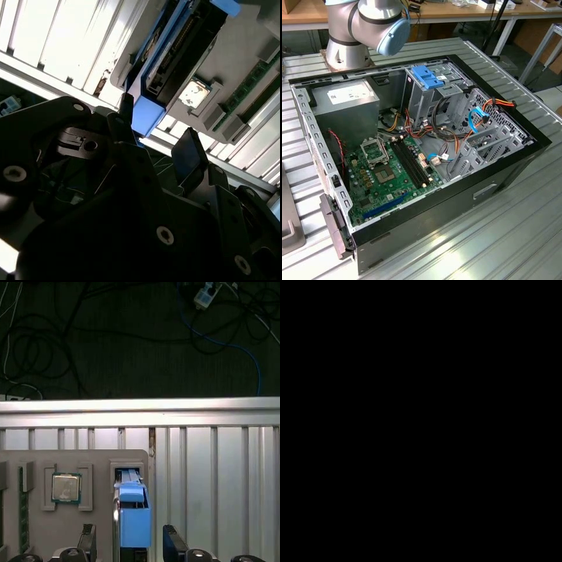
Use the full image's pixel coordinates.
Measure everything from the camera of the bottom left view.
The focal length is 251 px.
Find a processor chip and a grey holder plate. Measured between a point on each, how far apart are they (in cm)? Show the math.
Processor chip: at (65, 488), depth ≈ 31.0 cm
Grey holder plate: at (36, 463), depth ≈ 32.2 cm
Offset in the image plane ≈ 5.0 cm
Depth offset = 32.2 − 31.0 = 1.2 cm
Total distance = √(offset in the image plane² + depth offset²) = √(5.0² + 1.2²) = 5.1 cm
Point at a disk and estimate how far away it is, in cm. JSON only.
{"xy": [133, 510], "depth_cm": 16.8}
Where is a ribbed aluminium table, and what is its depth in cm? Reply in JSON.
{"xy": [239, 472], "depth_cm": 32.4}
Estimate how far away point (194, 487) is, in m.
0.326
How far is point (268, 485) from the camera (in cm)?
32.2
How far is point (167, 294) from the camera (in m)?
1.163
